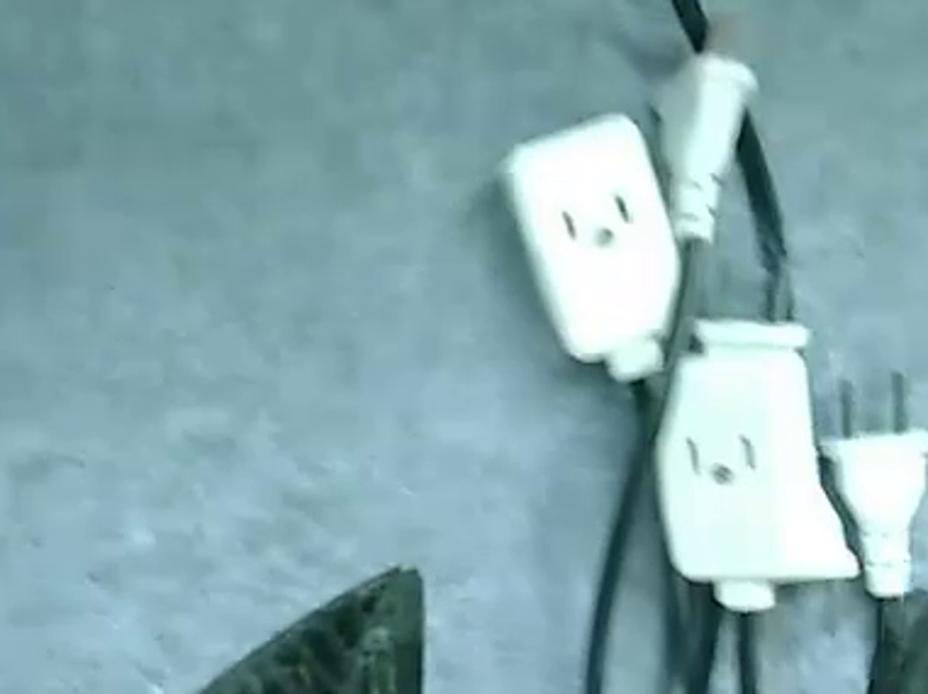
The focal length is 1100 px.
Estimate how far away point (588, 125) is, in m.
0.26
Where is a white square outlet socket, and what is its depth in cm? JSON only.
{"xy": [590, 244], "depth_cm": 23.5}
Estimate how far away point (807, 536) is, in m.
0.23
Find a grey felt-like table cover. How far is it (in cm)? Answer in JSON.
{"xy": [64, 188], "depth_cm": 24.7}
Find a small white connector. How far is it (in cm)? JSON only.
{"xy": [700, 101], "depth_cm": 23.9}
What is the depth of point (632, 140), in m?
0.24
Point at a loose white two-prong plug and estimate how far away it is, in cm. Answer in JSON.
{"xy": [887, 493], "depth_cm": 24.7}
